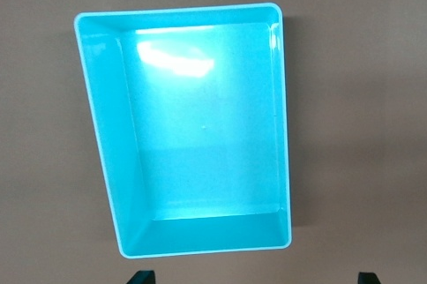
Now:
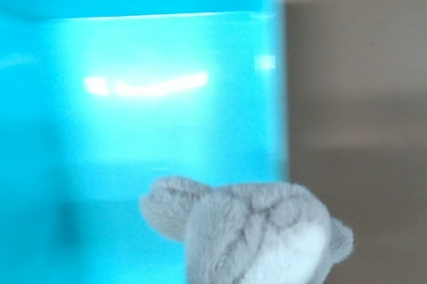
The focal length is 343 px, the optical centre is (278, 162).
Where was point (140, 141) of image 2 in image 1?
[191, 109]
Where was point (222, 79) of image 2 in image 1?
[244, 67]
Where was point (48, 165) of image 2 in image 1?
[130, 126]
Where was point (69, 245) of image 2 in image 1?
[143, 180]
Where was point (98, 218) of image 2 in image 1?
[162, 161]
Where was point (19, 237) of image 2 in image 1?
[122, 170]
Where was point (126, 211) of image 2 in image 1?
[181, 155]
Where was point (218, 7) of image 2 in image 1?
[241, 21]
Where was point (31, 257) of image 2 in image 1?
[127, 184]
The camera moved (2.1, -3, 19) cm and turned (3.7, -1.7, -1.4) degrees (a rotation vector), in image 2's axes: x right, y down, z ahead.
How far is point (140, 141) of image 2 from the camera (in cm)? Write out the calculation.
In image 1: (191, 109)
Lens distortion: small
With the camera's turn undone = (191, 109) rotated by (-3.7, 1.7, 1.4) degrees = (203, 130)
Parallax in x = 203 - 140 = 63 px
Pixels from centre = 203 - 278 = -75 px
Depth = (focal length × move right - pixels from centre × move ahead) / parallax = (343 × 2.1 - (-75) × 19) / 63 = (720.3 - (-1425)) / 63 = 2145.3 / 63 = 34.1 cm
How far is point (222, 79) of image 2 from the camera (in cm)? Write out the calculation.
In image 1: (244, 67)
Lens distortion: small
With the camera's turn undone = (244, 67) rotated by (-3.7, 1.7, 1.4) degrees = (257, 90)
Parallax in x = 257 - 222 = 35 px
Pixels from centre = 257 - 278 = -21 px
Depth = (focal length × move right - pixels from centre × move ahead) / parallax = (343 × 2.1 - (-21) × 19) / 35 = (720.3 - (-399)) / 35 = 1119.3 / 35 = 32.0 cm
